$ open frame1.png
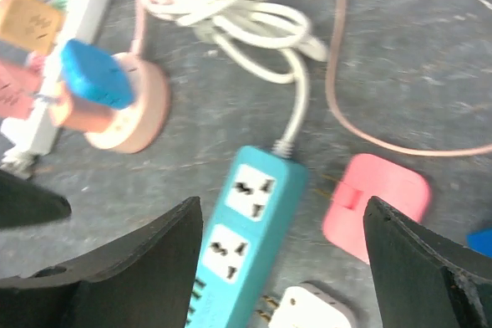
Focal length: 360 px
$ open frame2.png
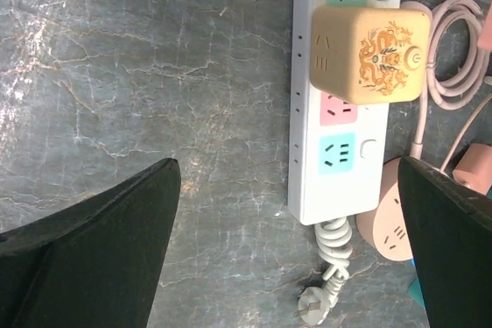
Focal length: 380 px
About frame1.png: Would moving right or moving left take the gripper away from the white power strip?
right
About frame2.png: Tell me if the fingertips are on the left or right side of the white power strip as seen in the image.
left
